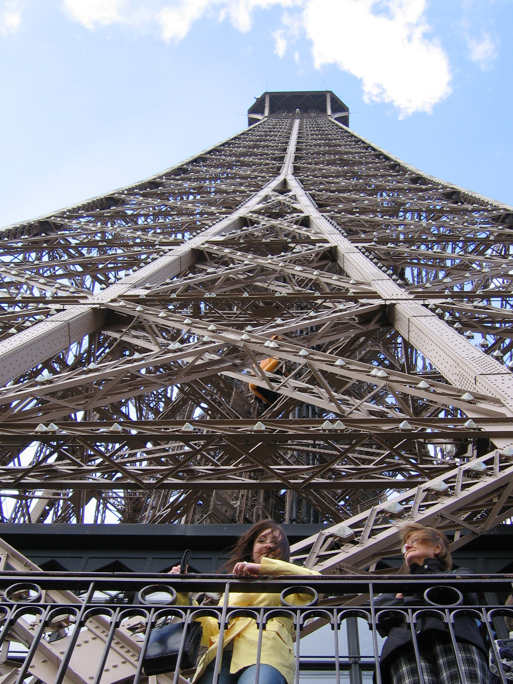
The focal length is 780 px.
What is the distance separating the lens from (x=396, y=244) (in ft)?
62.4

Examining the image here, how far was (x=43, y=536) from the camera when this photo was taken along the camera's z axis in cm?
686

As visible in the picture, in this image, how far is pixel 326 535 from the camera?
17.9 ft

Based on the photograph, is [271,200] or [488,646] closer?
[488,646]

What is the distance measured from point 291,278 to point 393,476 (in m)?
6.26

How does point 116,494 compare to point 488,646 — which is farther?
point 116,494

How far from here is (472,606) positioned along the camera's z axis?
3979 millimetres

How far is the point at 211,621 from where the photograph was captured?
14.1 feet

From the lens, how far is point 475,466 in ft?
19.5

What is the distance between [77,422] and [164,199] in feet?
71.2

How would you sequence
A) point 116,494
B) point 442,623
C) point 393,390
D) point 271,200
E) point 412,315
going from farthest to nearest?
point 271,200, point 116,494, point 412,315, point 393,390, point 442,623

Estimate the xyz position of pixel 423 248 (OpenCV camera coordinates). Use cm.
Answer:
(400, -223, 1876)

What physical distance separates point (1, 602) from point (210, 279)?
1102cm

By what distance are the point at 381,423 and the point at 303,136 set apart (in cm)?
4556

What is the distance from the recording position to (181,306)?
13.7 meters

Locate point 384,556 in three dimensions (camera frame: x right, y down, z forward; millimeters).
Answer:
(889, 1493, 5392)

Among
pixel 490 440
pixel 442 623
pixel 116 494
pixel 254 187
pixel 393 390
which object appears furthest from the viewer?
pixel 254 187

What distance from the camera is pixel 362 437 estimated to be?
6.44m

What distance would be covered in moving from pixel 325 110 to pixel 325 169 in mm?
35154

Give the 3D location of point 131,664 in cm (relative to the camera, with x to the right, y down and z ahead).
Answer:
(-74, 191, 457)

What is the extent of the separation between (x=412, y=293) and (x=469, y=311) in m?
1.37

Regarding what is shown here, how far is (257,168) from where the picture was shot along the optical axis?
36.1 metres

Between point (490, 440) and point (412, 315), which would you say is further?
point (412, 315)
